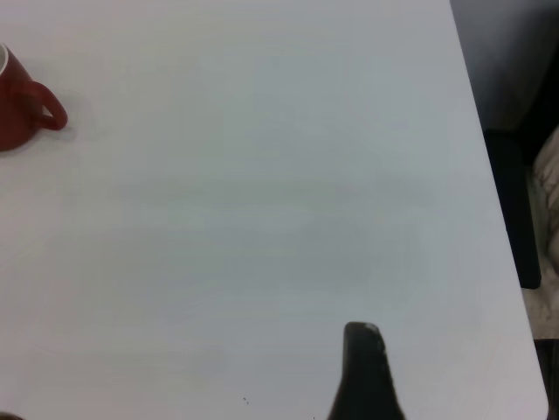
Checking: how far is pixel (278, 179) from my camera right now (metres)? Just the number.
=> 0.554
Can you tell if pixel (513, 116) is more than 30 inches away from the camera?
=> Yes.
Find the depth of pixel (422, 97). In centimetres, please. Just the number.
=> 60.6
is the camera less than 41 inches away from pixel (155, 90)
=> Yes.
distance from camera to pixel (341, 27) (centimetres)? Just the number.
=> 66.0
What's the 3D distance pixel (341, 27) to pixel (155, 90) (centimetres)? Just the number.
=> 24.1
